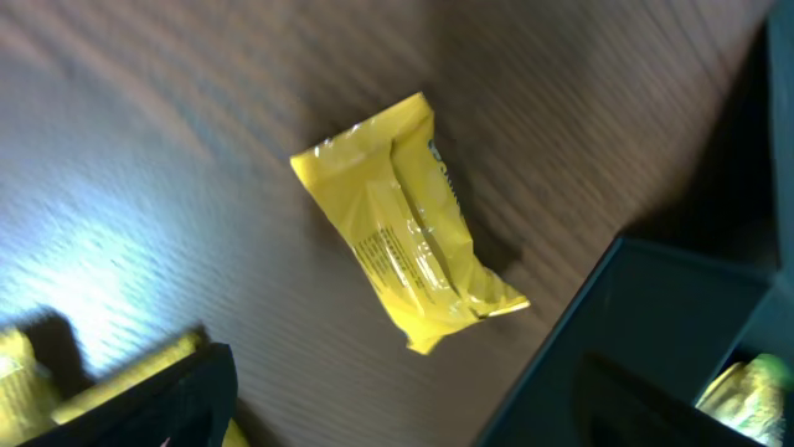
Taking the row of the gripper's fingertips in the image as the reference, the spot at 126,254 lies above it.
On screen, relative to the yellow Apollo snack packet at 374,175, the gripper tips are lower.
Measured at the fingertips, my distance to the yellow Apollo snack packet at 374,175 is 0.08 metres.
